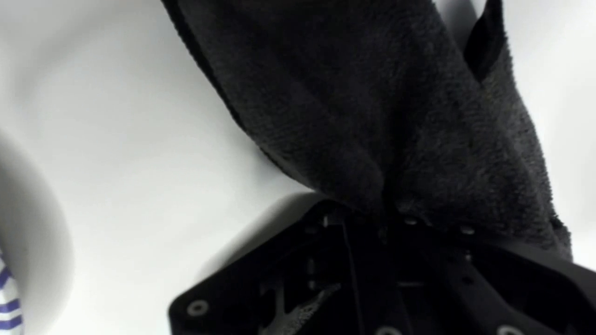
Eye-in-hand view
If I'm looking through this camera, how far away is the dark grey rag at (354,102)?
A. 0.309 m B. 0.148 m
B
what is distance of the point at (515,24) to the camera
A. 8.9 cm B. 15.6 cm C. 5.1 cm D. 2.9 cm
B
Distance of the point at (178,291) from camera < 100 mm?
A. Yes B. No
B
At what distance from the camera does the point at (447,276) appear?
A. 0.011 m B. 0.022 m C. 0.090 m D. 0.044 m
C
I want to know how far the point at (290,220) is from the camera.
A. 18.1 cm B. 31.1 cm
A
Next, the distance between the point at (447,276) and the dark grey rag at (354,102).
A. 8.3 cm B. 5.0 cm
A
